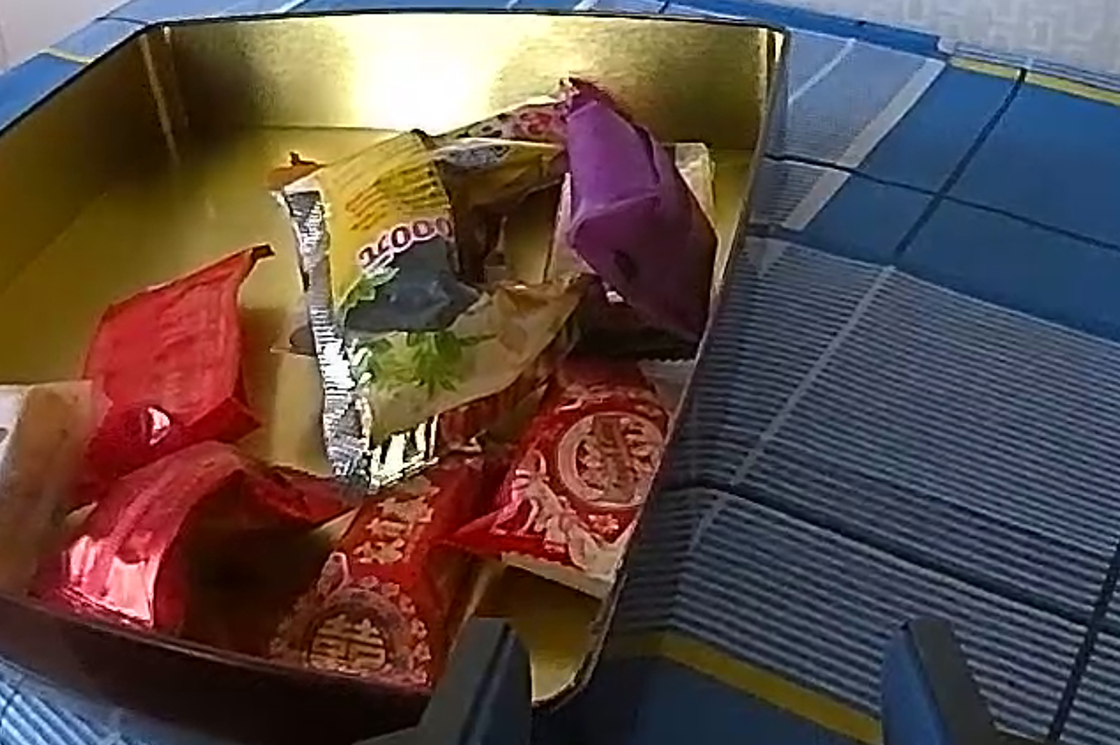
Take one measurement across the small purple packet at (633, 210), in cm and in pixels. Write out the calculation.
True span ≈ 3.5 cm
Edges: (585, 264), (676, 163)
Span in pixels = √((676 − 585)² + (264 − 163)²) = 136 px
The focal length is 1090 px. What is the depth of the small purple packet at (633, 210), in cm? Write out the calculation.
Depth = focal length × true span ÷ span in pixels = 1090 × 3.5 ÷ 136 = 28.1 cm
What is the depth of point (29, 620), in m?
0.173
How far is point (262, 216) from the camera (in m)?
0.377
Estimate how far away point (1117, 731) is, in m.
0.207
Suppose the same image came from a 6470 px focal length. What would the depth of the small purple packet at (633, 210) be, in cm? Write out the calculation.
Depth = focal length × true span ÷ span in pixels = 6470 × 3.5 ÷ 136 = 166.5 cm
